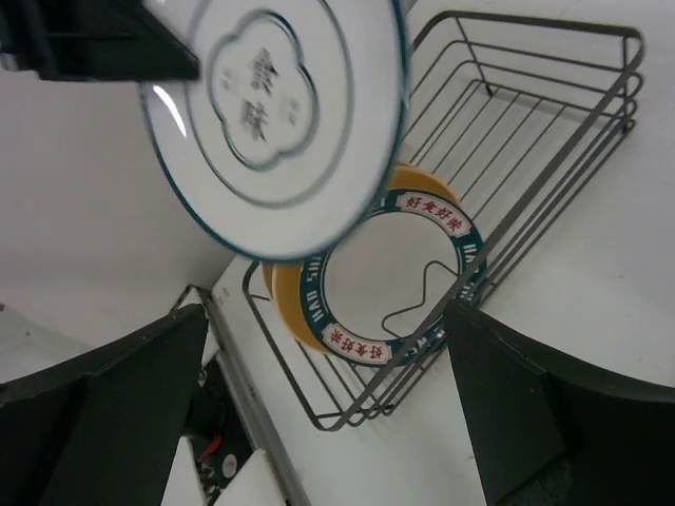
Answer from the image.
distance from fingertips to the held plate seen at x=280, y=116, in centimetres? Answer: 10 cm.
